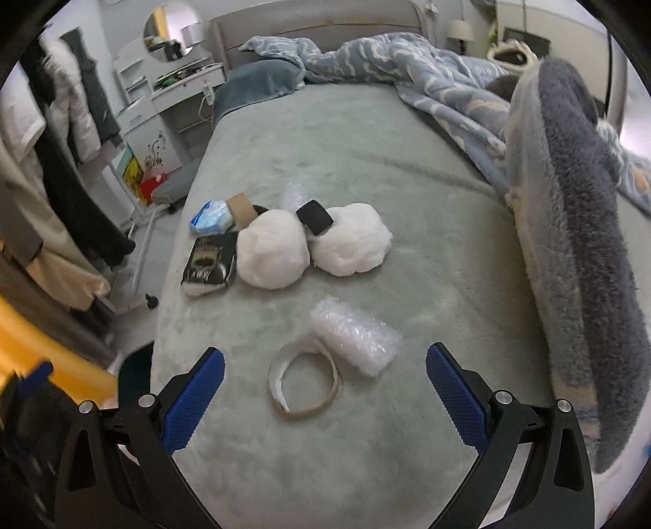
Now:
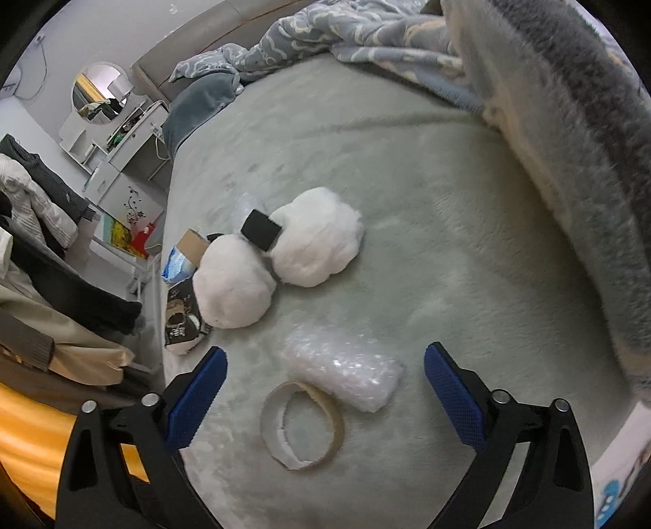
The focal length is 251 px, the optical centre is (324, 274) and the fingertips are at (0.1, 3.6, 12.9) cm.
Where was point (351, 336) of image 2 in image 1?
[367, 318]
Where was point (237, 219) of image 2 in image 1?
[288, 201]
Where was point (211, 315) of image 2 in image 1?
[245, 269]
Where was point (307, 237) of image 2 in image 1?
[354, 236]
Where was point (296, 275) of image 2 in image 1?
[330, 262]
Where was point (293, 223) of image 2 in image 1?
[344, 222]
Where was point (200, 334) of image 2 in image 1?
[223, 283]
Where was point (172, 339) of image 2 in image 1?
[192, 279]
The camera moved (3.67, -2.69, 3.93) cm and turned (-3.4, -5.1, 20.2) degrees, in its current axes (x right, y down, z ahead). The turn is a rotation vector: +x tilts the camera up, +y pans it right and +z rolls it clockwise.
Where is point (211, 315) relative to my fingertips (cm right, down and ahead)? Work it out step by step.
Match in image 1: (245, 269)
Lens distortion: too large to triangulate
Estimated depth ≈ 16.5 cm
Right of the camera ≈ -8.1 cm
Down from the camera ≈ 3.0 cm
Offset = (right, down, depth) - fingertips = (-8.1, 3.0, 16.5) - (0.1, 3.6, 12.9) = (-8.2, -0.6, 3.6) cm
If I closed now, would that point be between the fingertips? no
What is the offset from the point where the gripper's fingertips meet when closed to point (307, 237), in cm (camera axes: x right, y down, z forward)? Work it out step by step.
Match in image 1: (354, 236)
Lens distortion: small
Without the rotation = (354, 236) rotated by (3.4, 5.1, -20.2) degrees = (359, 208)
Parallax in x = 359 - 307 = 52 px
Pixels from centre = 359 - 324 = 35 px
Depth = (focal length * move right - pixels from centre * move ahead) / parallax = (251 * 3.67 - 35 * 3.93) / 52 = (921.17 - 137.55) / 52 = 783.62 / 52 = 15.1 cm
Right of the camera = (x - centre x) * depth / focal length = (307 - 324) * 15.1 / 251 = -1.0 cm
Down from the camera = (y - centre y) * depth / focal length = (237 - 274) * 15.1 / 251 = -2.2 cm
Offset = (right, down, depth) - fingertips = (-1.0, -2.2, 15.1) - (0.1, 3.6, 12.9) = (-1.1, -5.8, 2.2) cm
If I closed now, would that point be between the fingertips? no
